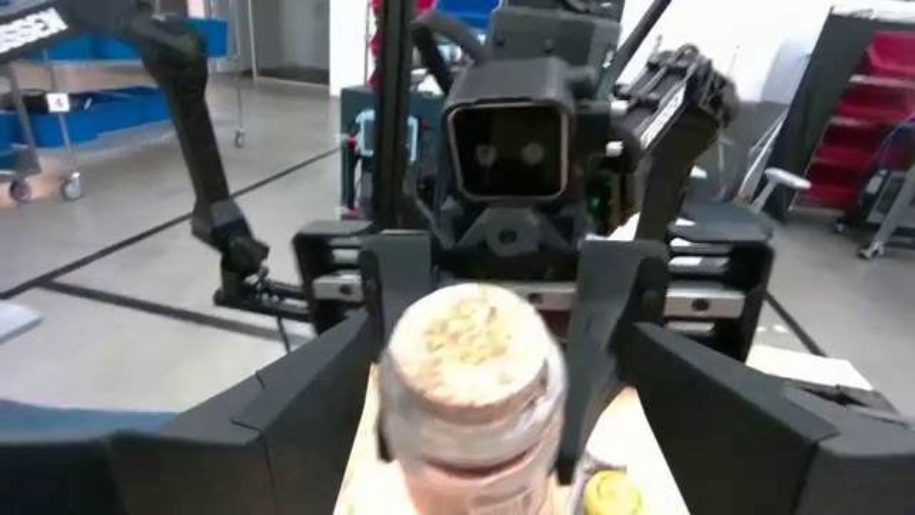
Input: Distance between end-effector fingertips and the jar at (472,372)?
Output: 28 mm.
